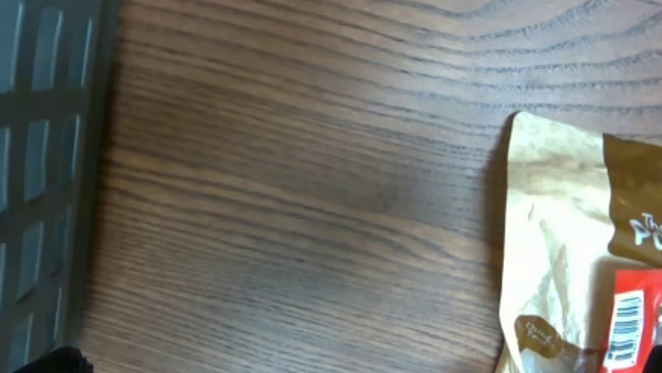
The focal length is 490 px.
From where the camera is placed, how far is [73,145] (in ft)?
0.704

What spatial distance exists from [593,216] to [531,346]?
7.0cm

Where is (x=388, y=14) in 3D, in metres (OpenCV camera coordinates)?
(0.026, -0.078, 0.224)

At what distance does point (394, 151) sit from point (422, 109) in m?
0.024

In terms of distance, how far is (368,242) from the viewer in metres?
0.244

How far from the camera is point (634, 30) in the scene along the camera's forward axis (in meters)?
0.216

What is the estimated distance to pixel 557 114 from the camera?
0.225 m

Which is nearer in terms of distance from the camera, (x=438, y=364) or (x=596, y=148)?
(x=596, y=148)

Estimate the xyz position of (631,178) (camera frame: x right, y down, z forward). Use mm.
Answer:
(136, -3, 214)

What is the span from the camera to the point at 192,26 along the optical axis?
0.231 meters

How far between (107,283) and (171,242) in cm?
4.2

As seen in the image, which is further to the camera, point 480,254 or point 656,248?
point 480,254

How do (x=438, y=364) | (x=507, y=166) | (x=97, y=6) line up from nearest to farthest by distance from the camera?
(x=97, y=6) < (x=507, y=166) < (x=438, y=364)

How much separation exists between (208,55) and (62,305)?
0.446ft

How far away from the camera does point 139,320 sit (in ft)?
0.857

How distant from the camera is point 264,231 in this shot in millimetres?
247

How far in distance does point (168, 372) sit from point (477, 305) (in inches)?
6.65

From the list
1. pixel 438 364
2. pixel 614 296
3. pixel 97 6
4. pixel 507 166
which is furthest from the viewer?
pixel 438 364

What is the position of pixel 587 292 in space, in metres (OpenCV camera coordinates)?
(0.110, 0.045, 0.203)

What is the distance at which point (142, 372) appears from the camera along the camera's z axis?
0.267m

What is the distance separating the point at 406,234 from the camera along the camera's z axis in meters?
0.241

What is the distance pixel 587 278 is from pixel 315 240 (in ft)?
0.411

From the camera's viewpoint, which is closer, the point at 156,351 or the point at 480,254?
the point at 480,254
